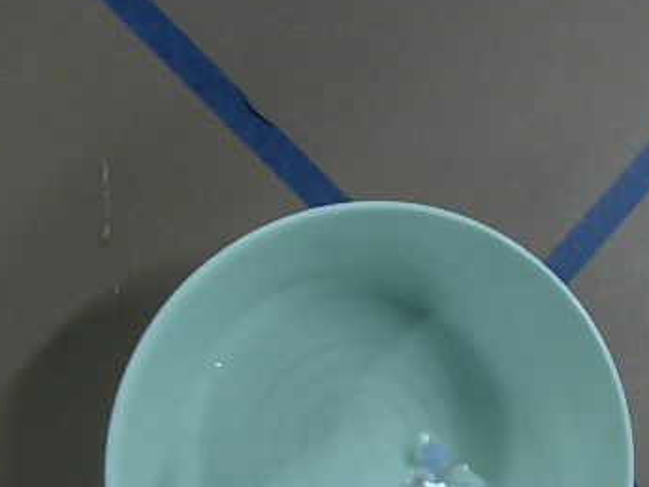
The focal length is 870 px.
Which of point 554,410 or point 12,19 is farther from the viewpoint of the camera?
point 12,19

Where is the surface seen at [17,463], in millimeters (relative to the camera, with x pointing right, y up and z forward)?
(-78, -57, 229)

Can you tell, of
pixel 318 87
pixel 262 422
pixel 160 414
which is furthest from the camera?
pixel 318 87

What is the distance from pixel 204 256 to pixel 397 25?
88 millimetres

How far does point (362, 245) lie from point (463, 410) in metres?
0.057

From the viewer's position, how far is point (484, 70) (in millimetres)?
257

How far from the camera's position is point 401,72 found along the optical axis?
255mm

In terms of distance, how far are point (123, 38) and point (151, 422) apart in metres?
0.108

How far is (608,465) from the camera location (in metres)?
0.203

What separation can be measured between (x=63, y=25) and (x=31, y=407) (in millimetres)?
104

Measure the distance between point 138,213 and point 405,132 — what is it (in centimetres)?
7.8

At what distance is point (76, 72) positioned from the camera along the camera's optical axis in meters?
0.245

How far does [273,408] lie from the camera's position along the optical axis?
0.761 feet

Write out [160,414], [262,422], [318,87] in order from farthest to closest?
[318,87]
[262,422]
[160,414]

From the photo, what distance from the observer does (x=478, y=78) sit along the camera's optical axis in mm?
257

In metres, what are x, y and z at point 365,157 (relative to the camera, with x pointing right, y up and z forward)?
(0.012, 0.025, 0.250)

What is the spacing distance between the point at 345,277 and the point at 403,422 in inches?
1.70

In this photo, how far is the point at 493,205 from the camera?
251mm

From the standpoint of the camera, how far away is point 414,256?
0.721 ft

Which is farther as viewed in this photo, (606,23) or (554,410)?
(606,23)

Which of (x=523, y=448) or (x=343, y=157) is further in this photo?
(x=343, y=157)

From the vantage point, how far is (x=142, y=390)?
0.196 m

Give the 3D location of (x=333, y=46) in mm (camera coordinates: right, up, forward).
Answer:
(3, 57, 254)
